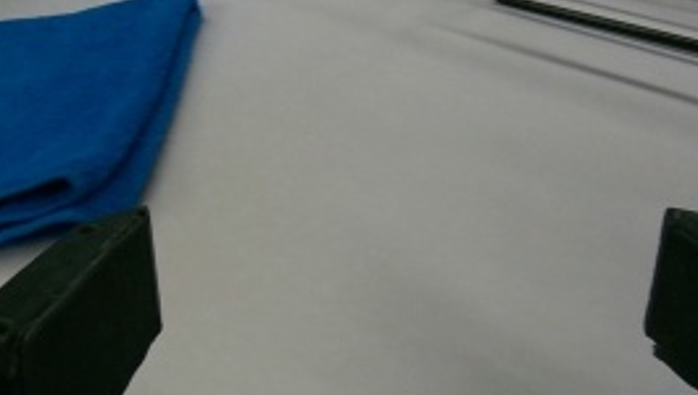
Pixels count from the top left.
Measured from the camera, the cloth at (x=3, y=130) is 26.0 centimeters away.
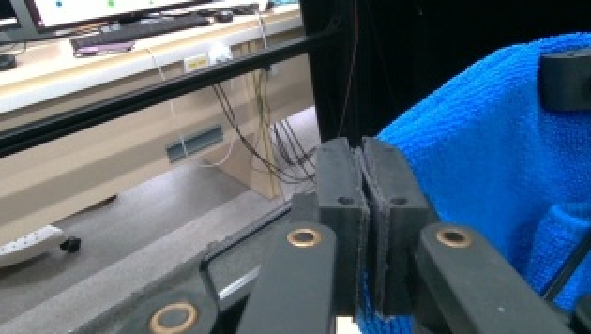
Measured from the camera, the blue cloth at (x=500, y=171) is 17.3 centimeters away.
